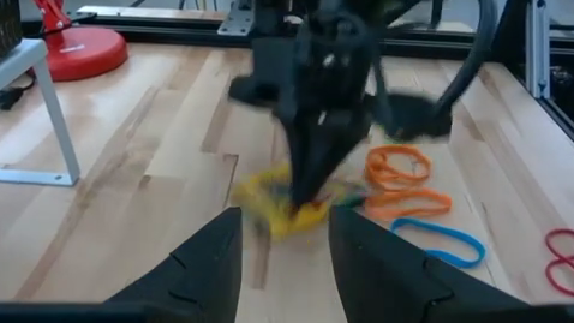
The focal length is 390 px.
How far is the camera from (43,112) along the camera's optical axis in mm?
452

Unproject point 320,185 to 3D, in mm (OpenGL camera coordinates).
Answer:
(27, -20, -331)

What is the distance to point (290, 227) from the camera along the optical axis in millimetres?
329

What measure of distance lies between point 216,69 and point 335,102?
31.1 cm

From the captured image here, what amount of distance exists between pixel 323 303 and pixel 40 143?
0.34m

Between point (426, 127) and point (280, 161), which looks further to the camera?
point (280, 161)

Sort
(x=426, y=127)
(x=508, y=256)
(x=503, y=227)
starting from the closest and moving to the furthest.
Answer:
1. (x=426, y=127)
2. (x=508, y=256)
3. (x=503, y=227)

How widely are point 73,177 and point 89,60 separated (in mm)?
244

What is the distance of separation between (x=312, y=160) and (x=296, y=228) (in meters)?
0.06

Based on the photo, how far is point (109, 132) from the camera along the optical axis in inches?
16.75

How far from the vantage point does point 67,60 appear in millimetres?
512

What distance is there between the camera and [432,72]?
58.3 centimetres

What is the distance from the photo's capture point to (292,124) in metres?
0.32

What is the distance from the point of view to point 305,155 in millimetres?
324

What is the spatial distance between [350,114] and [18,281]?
278mm

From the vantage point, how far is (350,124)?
30.8cm

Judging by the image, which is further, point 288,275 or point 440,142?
point 440,142

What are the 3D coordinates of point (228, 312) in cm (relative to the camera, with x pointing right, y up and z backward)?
(-1.2, -3.1, -7.9)

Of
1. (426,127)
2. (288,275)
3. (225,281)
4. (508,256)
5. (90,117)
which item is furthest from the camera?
(90,117)

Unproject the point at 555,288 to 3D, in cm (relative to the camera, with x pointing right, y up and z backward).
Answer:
(19.4, -9.2, -29.9)

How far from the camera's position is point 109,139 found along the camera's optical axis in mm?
415

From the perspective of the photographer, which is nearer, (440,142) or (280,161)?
(280,161)

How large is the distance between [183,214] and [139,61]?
13.52 inches
